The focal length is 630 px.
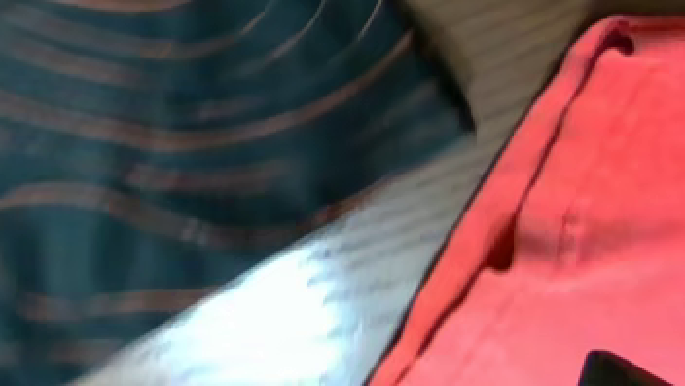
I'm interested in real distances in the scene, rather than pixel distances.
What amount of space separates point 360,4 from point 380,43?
11 mm

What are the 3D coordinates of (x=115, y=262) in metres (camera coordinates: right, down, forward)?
(-0.065, 0.020, 0.174)

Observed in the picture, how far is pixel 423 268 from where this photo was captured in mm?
185

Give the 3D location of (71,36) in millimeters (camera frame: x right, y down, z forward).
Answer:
(-67, -39, 147)

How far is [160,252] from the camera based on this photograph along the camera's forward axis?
0.175 m

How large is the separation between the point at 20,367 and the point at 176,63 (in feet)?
0.359

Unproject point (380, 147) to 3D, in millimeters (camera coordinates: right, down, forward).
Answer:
(9, -12, 168)

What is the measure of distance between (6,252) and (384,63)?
117 mm

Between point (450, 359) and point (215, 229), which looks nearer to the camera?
point (215, 229)

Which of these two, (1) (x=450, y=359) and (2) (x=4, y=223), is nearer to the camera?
(2) (x=4, y=223)

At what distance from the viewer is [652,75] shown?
164 mm

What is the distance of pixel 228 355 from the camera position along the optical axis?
0.627 ft

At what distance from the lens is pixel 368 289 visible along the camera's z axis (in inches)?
7.33

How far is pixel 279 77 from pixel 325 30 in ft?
0.053

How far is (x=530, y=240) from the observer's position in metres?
0.182

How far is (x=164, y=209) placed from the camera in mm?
169

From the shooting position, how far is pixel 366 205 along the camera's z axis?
17.5cm

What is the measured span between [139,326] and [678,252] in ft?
0.508

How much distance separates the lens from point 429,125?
0.167 metres

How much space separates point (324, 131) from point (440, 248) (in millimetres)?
48

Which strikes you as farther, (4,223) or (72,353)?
(72,353)
